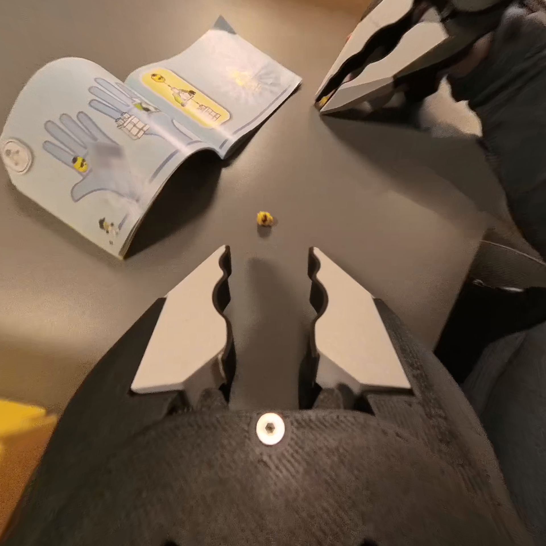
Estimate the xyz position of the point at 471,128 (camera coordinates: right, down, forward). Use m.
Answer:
(0.235, -0.171, 0.270)

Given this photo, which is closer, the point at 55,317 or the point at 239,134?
the point at 55,317

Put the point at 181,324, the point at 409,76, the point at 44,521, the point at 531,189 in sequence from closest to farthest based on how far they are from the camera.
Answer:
the point at 44,521, the point at 181,324, the point at 409,76, the point at 531,189

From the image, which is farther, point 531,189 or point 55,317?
point 531,189

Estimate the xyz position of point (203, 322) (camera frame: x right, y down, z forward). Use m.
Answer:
(-0.025, 0.018, 0.081)

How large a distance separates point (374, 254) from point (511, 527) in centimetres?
17.7

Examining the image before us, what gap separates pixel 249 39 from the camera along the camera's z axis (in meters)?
0.243

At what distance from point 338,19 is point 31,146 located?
0.356 m

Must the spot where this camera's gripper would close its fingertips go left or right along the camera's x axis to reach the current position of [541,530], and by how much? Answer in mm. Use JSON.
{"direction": "right", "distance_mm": 174}

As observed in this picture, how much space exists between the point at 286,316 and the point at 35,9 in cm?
34.6

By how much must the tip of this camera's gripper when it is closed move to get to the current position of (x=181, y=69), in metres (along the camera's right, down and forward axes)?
(-0.084, -0.172, 0.059)

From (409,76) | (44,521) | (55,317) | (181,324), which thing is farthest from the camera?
(409,76)

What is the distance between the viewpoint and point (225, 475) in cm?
4.3

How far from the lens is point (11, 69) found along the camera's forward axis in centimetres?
18.3

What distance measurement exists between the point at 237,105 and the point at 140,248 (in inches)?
6.22

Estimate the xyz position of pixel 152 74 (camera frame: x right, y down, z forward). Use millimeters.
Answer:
(-103, -169, 196)

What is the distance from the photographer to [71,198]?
0.149m

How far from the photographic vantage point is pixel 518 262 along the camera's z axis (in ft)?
1.066

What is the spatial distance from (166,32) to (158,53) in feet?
0.101

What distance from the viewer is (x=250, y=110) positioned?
0.702ft

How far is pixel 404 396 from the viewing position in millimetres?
61

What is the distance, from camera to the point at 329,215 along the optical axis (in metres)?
0.202

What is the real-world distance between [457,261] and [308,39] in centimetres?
29.2

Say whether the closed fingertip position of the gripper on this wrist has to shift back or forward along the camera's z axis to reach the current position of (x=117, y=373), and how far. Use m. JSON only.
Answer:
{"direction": "back", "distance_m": 0.087}

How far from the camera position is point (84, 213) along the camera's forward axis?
150 mm

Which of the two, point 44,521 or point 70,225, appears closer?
point 44,521

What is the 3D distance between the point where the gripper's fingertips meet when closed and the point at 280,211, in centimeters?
5.7
